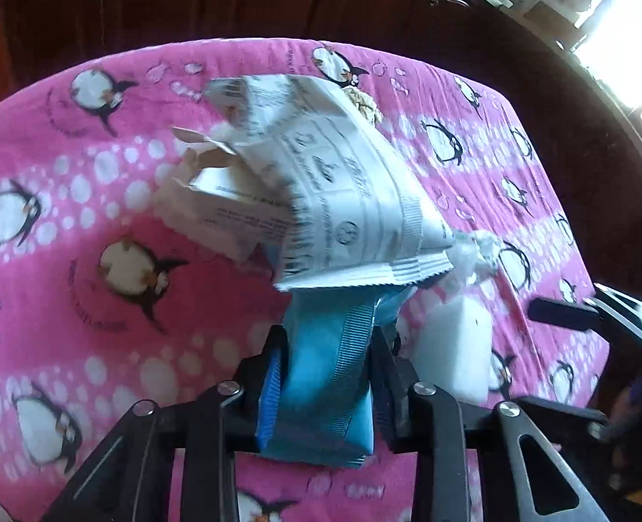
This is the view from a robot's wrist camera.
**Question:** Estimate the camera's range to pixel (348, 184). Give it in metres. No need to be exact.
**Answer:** 0.09 metres

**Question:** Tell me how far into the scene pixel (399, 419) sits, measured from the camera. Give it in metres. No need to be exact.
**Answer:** 0.07 metres

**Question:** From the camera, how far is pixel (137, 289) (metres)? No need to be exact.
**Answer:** 0.13 metres

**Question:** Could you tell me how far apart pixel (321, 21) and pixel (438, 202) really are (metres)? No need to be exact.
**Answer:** 1.04 metres

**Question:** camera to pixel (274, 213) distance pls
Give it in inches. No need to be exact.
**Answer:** 4 inches

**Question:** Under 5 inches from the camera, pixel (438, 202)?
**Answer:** nope

